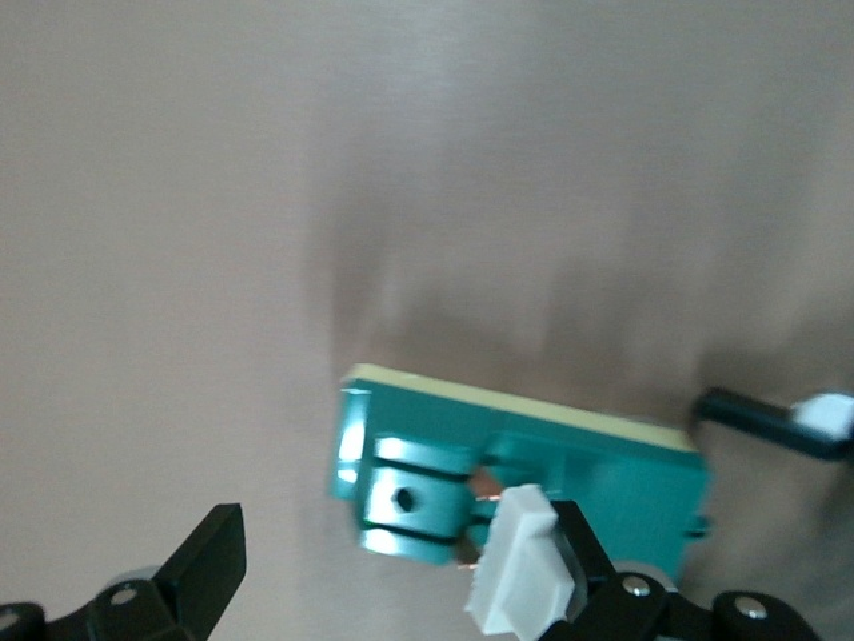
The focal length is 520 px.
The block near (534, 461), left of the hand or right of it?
right
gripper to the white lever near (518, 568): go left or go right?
right
